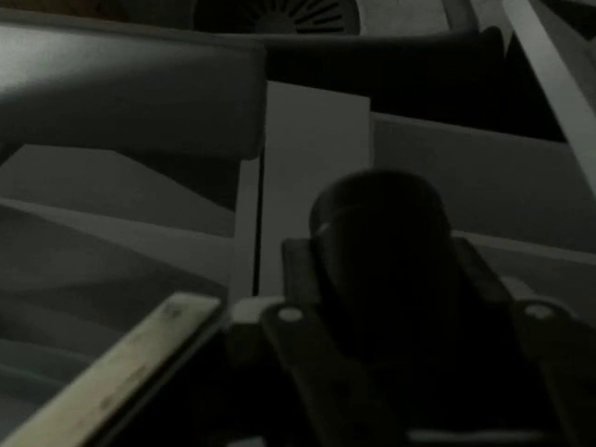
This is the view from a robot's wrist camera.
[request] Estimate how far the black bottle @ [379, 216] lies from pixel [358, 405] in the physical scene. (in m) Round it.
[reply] Approximately 0.06 meters.
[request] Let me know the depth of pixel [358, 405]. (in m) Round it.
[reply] 0.09 meters, roughly.
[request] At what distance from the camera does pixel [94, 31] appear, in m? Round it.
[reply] It's roughly 0.26 meters from the lens.
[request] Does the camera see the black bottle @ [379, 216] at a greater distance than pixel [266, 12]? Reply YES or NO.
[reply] NO
